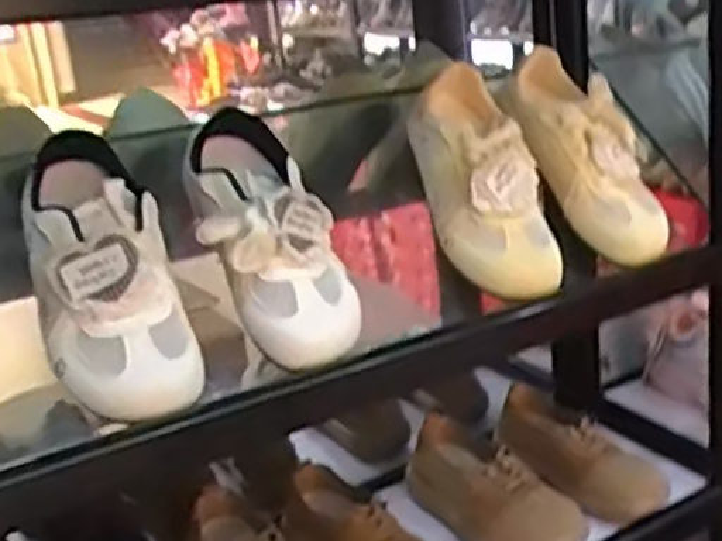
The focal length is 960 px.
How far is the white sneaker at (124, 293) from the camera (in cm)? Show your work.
Edge pixels: (58, 131), (143, 420)
Physical size parallel to the image plane ≈ 21.5 cm
Size in pixels = √((143 − 58)² + (420 − 131)²) = 301 px
Depth = focal length × physical size / size in pixels = 960 × 21.5 / 301 = 68.6 cm
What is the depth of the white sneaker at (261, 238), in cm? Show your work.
Edge pixels: (211, 116), (336, 360)
Physical size parallel to the image plane ≈ 21.2 cm
Size in pixels = √((336 − 211)² + (360 − 116)²) = 274 px
Depth = focal length × physical size / size in pixels = 960 × 21.2 / 274 = 74.3 cm
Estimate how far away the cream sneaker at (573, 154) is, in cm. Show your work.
Edge pixels: (536, 44), (659, 258)
Physical size parallel to the image plane ≈ 23.6 cm
Size in pixels = √((659 − 536)² + (258 − 44)²) = 247 px
Depth = focal length × physical size / size in pixels = 960 × 23.6 / 247 = 91.7 cm
